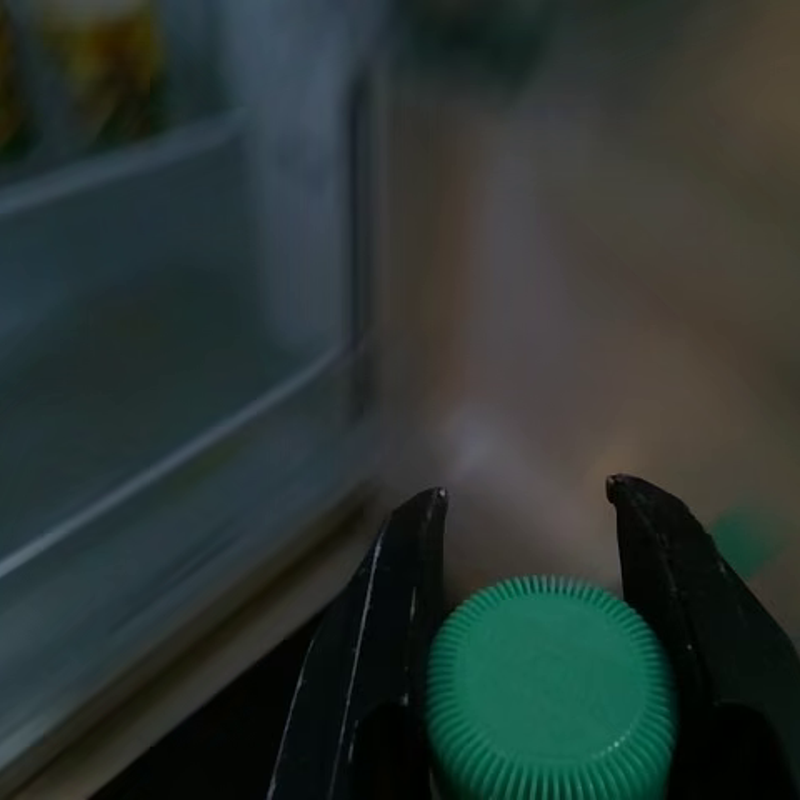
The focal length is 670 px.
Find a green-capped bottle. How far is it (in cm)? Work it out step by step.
Position in the image: (550, 685)
Edges: (429, 688), (672, 688)
Apparent span = 672 - 429 = 243 px
True span ≈ 2.7 cm
Depth = focal length * true span / apparent span = 670 * 2.7 / 243 = 7.4 cm
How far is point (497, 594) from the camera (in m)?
0.081
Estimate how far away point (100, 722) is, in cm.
53.6
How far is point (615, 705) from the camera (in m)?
0.070
